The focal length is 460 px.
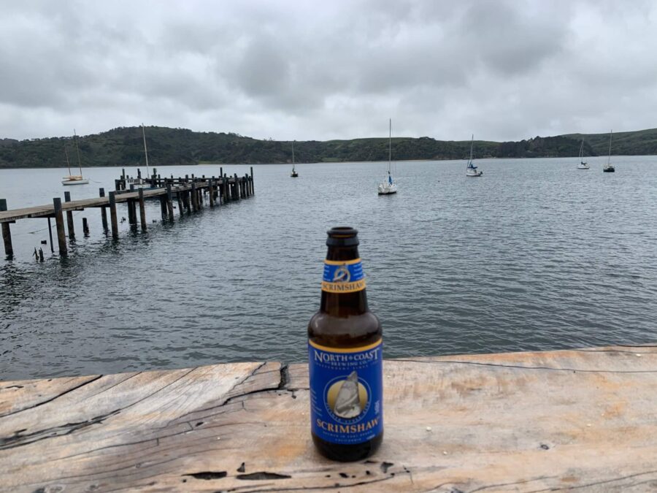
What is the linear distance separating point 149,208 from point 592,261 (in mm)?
49408

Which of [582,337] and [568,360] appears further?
[582,337]

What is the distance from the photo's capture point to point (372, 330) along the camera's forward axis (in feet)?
6.17

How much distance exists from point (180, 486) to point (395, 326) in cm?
1298

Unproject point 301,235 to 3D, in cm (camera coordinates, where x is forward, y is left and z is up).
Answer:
(3209, 193, 77)

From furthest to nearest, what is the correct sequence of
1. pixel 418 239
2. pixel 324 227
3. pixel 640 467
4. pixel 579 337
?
pixel 324 227, pixel 418 239, pixel 579 337, pixel 640 467

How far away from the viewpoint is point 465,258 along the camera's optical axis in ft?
76.2

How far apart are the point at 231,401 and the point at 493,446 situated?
132 cm

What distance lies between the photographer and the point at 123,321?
15.4 m

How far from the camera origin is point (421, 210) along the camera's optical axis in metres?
45.8

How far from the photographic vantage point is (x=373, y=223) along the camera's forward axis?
3706cm

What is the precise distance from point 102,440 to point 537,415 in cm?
207

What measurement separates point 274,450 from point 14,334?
16025 millimetres

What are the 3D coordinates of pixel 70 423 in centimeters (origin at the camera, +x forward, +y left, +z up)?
(230, 130, -89)

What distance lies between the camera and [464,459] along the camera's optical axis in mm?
1883

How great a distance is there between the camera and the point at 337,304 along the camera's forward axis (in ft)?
6.31

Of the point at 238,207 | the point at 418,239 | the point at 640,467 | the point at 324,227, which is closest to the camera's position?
the point at 640,467

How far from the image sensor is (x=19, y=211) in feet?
76.2

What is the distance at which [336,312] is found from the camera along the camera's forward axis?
1916mm

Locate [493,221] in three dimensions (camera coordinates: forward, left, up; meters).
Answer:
(36.06, -13.07, 1.96)

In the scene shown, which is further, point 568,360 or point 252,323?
point 252,323

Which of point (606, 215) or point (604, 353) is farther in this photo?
point (606, 215)

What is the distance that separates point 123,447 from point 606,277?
2120 centimetres
